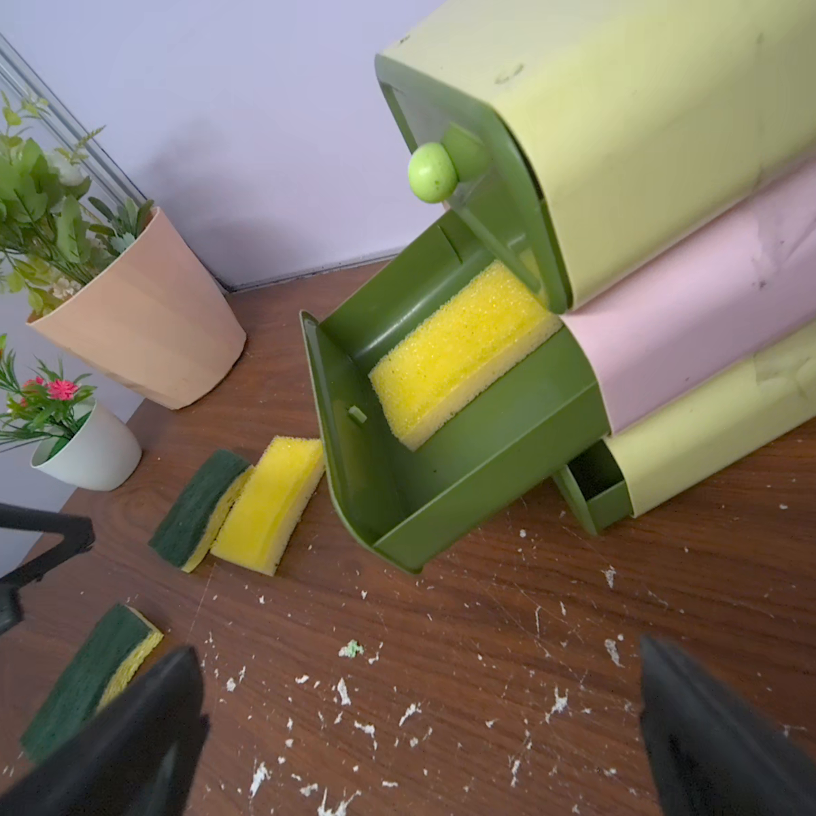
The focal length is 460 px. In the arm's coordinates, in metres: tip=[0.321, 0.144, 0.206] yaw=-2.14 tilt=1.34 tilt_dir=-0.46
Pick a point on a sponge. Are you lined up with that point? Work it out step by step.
Sponge: pixel (486, 330)
Spot straight below the gripper: below the picture
Error right in the picture ≈ 0.026 m
Error up in the picture ≈ 0.209 m
Picture right, in the arm's axes = (cos(yaw), sin(yaw)) = (cos(-2.14), sin(-2.14)) = (-0.539, -0.842)
Picture up, in the arm's axes = (-sin(yaw), cos(yaw)) = (0.842, -0.539)
Move = error right × picture right + error up × picture up = 0.026 × (-0.539, -0.842) + 0.209 × (0.842, -0.539) = (0.162, -0.135) m
New position = tip + move = (0.321, 0.144) + (0.162, -0.135) = (0.483, 0.009) m
Length of the move = √(0.162² + (-0.135)²) = 0.211 m
Lined up (within 0.02 m)? 0.211 ≥ 0.02, so no
